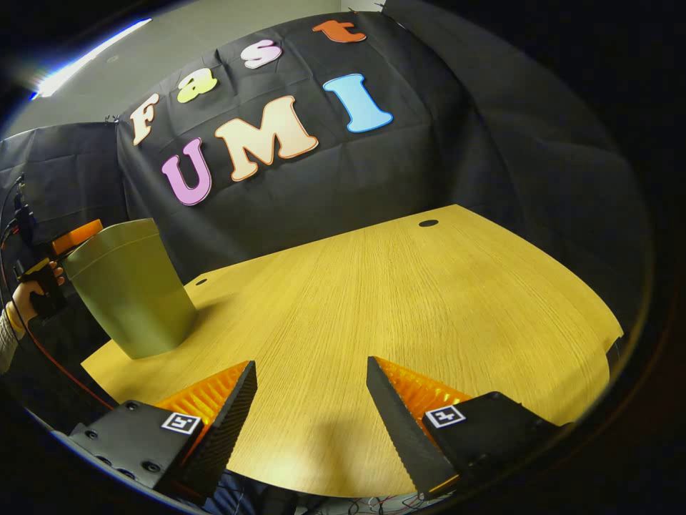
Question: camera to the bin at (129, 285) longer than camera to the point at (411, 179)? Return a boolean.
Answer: False

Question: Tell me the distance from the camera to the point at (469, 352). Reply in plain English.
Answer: Looks like 185mm.

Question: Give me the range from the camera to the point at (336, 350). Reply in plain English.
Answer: Roughly 244mm from the viewpoint.

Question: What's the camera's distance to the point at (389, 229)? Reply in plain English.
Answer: The depth is 666mm.

